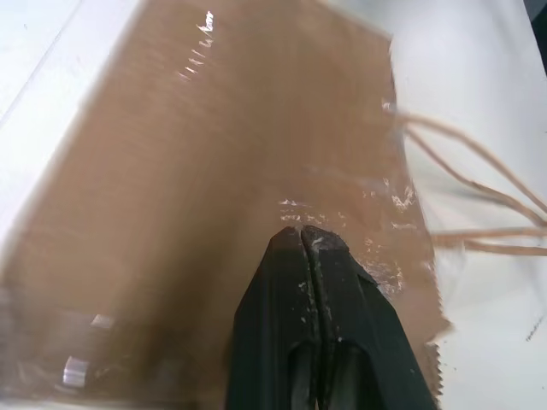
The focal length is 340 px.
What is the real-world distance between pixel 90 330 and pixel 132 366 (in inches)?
0.46

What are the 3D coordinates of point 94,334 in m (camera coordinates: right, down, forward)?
(-0.038, 0.027, 0.071)

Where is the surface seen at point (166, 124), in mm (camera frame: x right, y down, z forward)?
(-32, -24, 99)

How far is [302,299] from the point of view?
0.212 feet

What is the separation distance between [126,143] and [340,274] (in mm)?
68

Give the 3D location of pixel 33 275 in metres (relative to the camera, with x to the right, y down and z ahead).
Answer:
(-0.052, 0.015, 0.072)

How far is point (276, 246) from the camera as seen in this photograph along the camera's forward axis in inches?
3.11

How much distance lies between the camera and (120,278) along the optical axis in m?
0.077

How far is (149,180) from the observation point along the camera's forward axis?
90 millimetres

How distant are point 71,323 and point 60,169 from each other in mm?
40

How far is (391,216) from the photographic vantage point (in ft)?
0.388

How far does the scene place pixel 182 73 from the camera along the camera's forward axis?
0.108 m

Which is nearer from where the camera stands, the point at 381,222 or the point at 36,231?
the point at 36,231

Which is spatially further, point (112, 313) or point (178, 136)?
point (178, 136)

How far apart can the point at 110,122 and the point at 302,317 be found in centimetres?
7.7

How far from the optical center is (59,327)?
7.0 cm

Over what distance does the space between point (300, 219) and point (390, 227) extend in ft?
0.112

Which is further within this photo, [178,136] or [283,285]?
[178,136]

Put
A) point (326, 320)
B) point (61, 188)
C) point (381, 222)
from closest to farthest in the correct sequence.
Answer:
1. point (326, 320)
2. point (61, 188)
3. point (381, 222)

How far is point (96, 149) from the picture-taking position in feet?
0.298

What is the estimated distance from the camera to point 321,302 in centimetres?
6.3

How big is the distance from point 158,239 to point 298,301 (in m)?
0.040

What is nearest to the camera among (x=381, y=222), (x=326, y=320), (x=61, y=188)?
(x=326, y=320)
